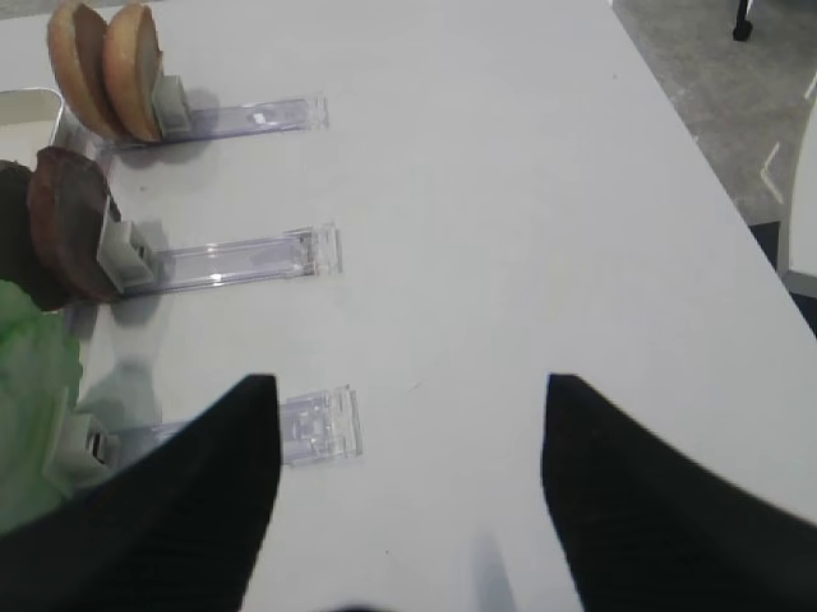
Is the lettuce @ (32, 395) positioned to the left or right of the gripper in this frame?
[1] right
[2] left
[2]
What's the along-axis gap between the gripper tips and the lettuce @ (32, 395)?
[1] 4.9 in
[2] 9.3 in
[1]
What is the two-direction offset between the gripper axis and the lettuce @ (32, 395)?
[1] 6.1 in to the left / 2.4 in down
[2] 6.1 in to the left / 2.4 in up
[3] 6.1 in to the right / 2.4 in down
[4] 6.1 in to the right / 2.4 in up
[1]
